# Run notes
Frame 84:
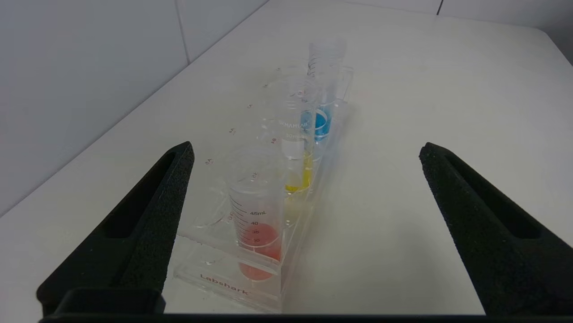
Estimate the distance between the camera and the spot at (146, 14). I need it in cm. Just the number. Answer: 36.0
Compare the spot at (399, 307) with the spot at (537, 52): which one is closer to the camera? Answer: spot at (399, 307)
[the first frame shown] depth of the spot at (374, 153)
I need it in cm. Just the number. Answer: 32.9
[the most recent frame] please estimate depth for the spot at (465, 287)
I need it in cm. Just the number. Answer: 22.5
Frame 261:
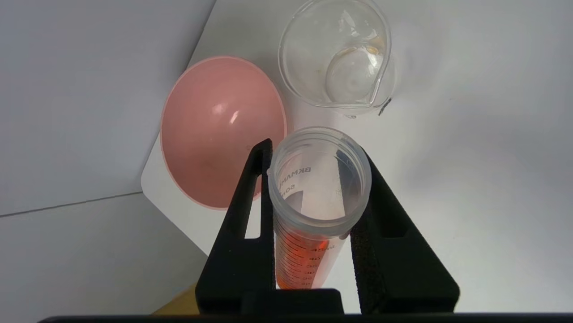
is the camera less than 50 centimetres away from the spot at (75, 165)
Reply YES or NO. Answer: YES
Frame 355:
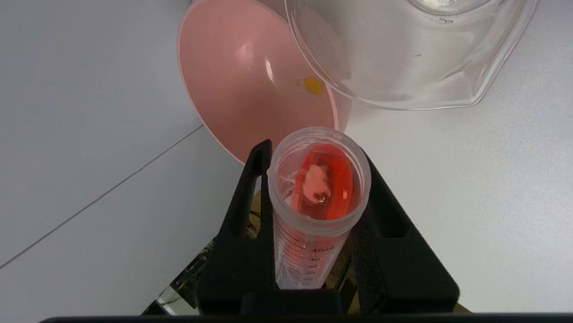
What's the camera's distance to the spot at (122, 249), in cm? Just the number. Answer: 43.9
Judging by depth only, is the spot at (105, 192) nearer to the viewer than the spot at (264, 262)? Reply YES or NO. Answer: NO
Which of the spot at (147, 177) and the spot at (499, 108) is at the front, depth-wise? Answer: spot at (499, 108)
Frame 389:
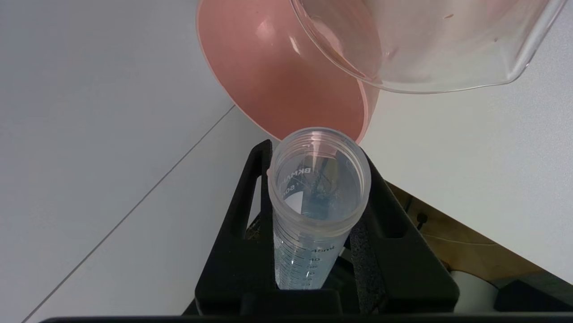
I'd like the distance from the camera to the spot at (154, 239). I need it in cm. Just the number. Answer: 43.6
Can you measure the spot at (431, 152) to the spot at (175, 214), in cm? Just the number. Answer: 36.9
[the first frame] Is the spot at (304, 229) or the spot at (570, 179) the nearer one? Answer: spot at (304, 229)
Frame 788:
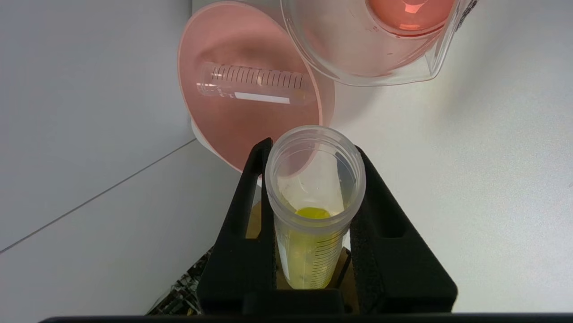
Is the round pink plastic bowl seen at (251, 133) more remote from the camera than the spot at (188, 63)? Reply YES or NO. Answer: YES
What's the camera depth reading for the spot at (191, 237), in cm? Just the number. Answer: 64.1
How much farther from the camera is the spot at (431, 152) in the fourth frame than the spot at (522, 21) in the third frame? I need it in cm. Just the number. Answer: 12.4
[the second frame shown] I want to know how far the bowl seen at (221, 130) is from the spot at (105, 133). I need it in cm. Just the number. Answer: 14.0
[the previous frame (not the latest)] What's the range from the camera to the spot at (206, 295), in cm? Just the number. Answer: 6.5
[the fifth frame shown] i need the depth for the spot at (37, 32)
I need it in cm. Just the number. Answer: 21.4
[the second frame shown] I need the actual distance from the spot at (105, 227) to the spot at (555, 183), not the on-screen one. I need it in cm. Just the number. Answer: 54.0
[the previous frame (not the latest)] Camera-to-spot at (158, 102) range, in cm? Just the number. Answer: 31.5
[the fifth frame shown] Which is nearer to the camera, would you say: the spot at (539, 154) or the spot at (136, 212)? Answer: spot at (539, 154)
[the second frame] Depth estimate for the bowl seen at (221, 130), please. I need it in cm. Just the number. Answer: 35.2
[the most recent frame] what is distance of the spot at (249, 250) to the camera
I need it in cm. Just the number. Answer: 7.5
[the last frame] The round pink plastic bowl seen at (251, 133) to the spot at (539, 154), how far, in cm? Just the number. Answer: 24.0
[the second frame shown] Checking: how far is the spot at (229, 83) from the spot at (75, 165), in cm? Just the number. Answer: 20.6
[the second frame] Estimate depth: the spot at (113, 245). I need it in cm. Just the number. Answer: 47.2
